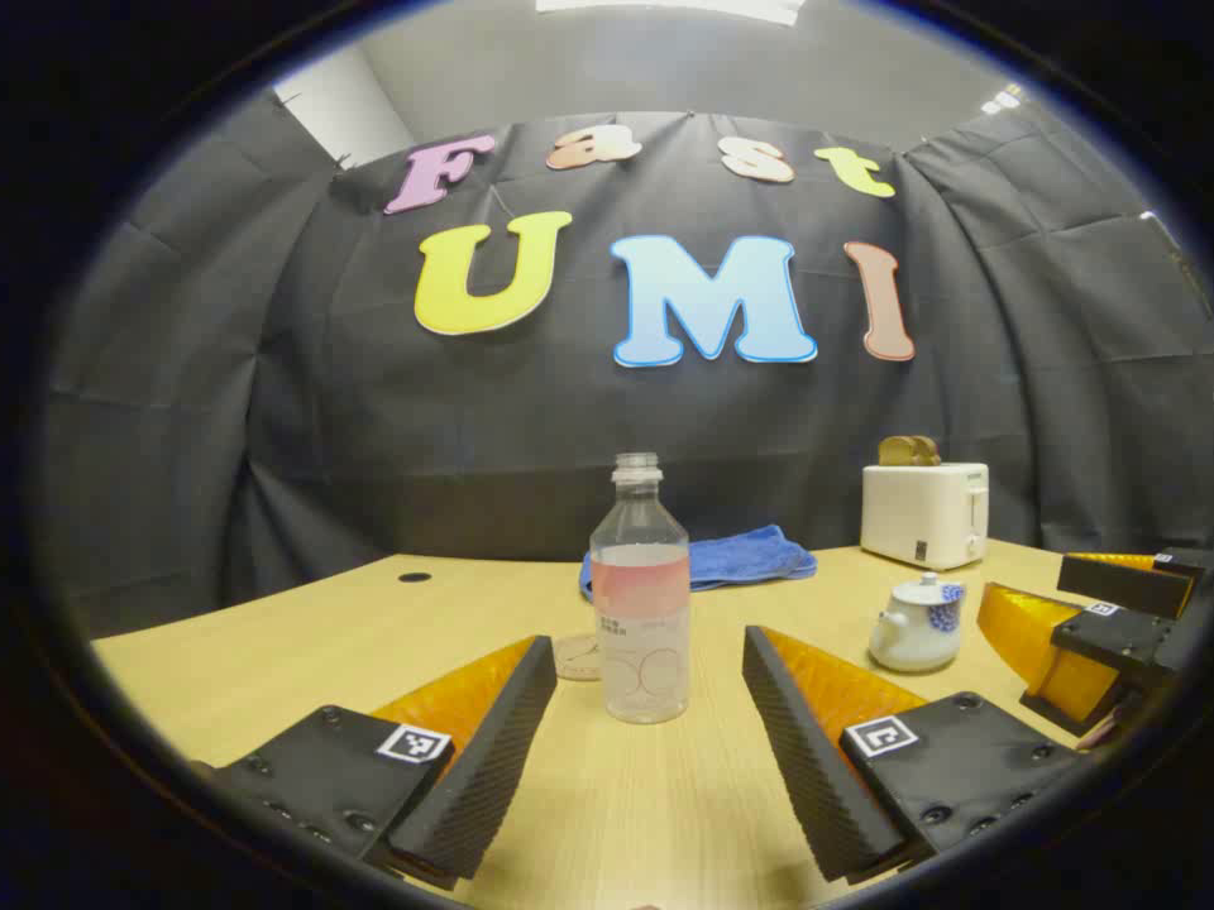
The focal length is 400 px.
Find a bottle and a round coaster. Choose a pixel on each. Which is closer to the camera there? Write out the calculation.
Bottle: pixel (639, 539), depth ≈ 22.9 cm
Round coaster: pixel (577, 655), depth ≈ 34.2 cm
Comparison: 22.9 < 34.2
Answer: bottle
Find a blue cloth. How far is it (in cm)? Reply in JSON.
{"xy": [751, 558], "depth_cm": 59.1}
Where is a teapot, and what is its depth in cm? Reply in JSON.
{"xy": [914, 633], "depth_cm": 23.9}
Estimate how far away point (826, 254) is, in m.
0.713
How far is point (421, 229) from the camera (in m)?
0.719
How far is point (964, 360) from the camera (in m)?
0.709
